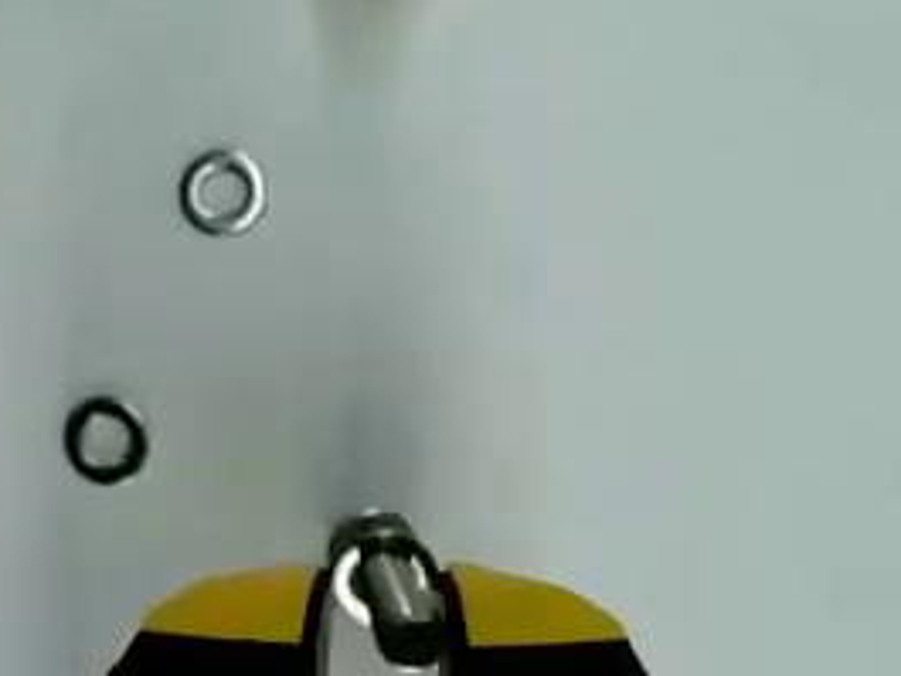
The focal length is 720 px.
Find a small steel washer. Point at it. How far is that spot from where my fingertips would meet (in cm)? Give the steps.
Where the fingertips would meet: at (375, 588), depth ≈ 12.5 cm
Small steel washer: at (219, 164), depth ≈ 15.9 cm
Ahead = object depth - fingertip depth = 15.9 - 12.5 = 3.4 cm
Right of the fingertips ≈ -3.4 cm
Down from the fingertips ≈ -8.3 cm
Distance = sqrt(ahead^2 + right^2 + down^2) = sqrt(3.4^2 + (-3.4)^2 + (-8.3)^2) = 9.6 cm
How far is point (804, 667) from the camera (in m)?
0.143
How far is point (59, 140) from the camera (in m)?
0.158
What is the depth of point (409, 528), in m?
0.145
